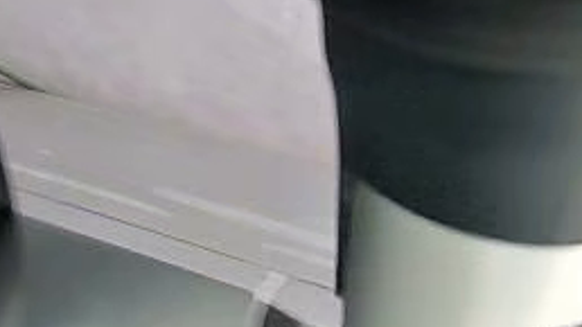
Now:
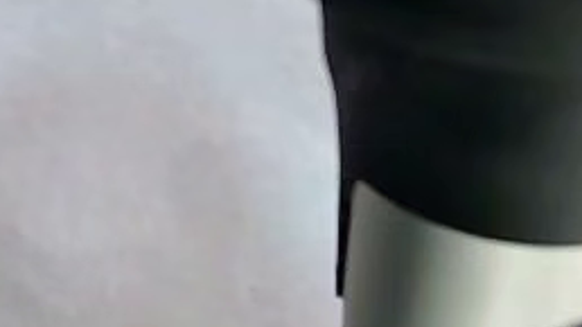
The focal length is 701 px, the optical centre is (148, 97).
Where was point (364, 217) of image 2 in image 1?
on the gripper
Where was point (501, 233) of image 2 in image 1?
on the gripper
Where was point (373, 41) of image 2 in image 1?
on the gripper
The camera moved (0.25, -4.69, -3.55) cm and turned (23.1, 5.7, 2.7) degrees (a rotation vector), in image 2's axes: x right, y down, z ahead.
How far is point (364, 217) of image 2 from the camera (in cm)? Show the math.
In image 1: it moves with the camera, so can't triangulate
Depth by eye ≈ 8.2 cm
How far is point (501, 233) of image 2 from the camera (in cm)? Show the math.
In image 1: it moves with the camera, so can't triangulate
Depth by eye ≈ 7.0 cm
